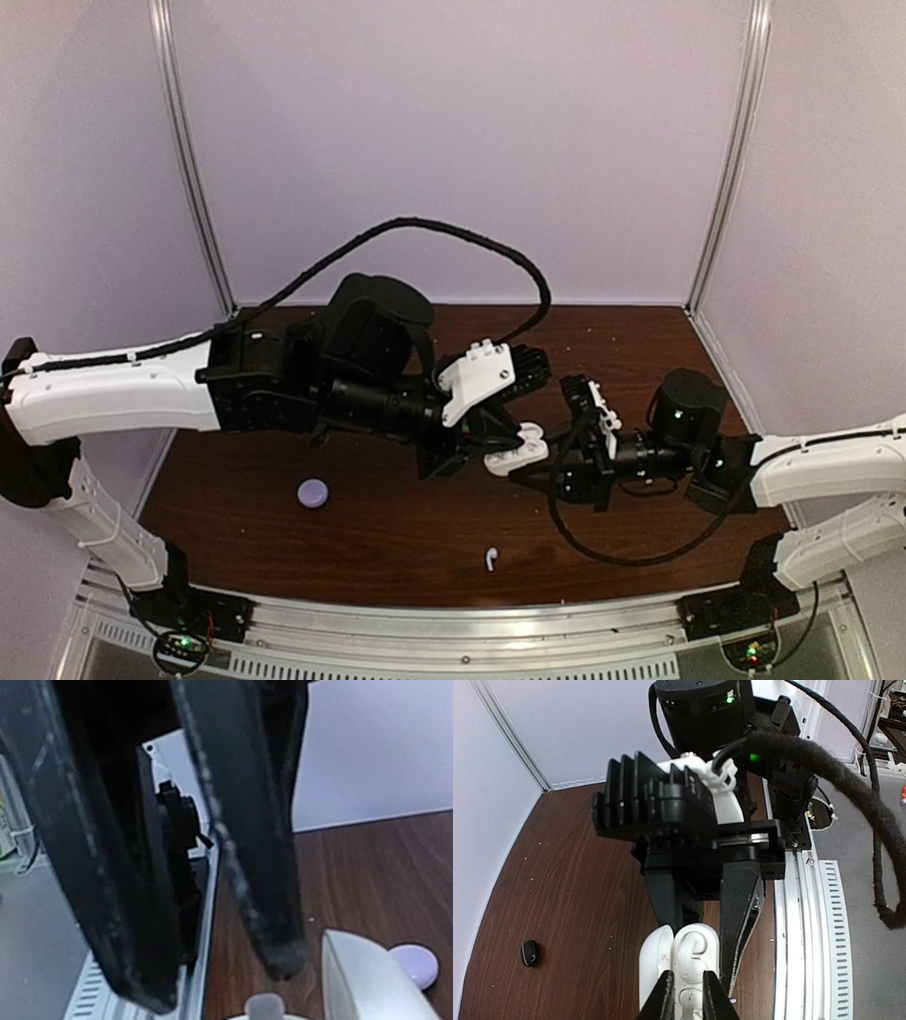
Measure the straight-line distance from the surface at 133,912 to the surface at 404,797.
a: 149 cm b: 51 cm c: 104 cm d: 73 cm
d
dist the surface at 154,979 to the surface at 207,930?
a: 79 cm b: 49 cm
b
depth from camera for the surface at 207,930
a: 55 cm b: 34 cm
a
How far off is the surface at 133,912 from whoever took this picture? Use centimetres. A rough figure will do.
6 cm
